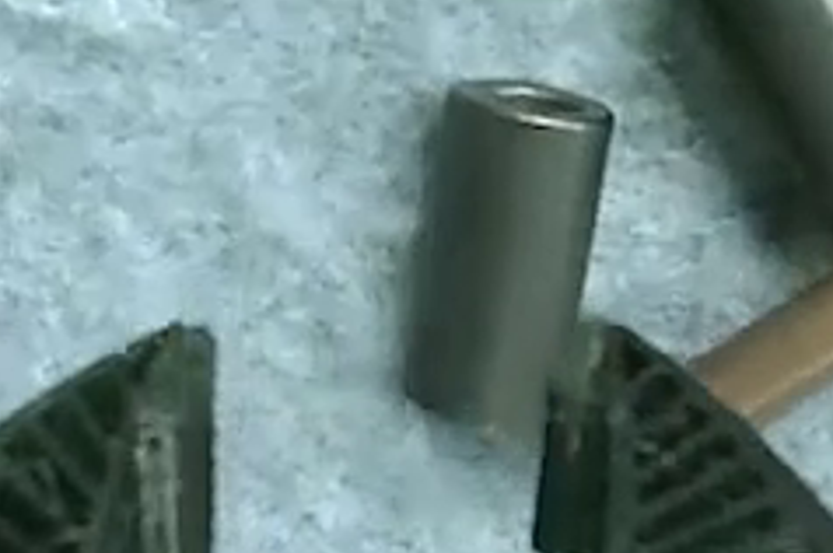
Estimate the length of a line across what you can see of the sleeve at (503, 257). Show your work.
True size ~ 1.8 cm
Opposite edges: (415, 242), (587, 272)
Size in the image = sqrt((587 - 415)**2 + (272 - 242)**2) = 175 px
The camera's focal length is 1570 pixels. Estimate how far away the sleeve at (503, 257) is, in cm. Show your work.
Distance from the camera = focal length * true size / size in the image = 1570 * 1.8 / 175 = 16.1 cm
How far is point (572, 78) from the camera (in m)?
0.174
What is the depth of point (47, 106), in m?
0.174
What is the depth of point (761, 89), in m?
0.162
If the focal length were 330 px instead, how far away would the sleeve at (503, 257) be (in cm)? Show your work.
Distance from the camera = focal length * true size / size in the image = 330 * 1.8 / 175 = 3.4 cm
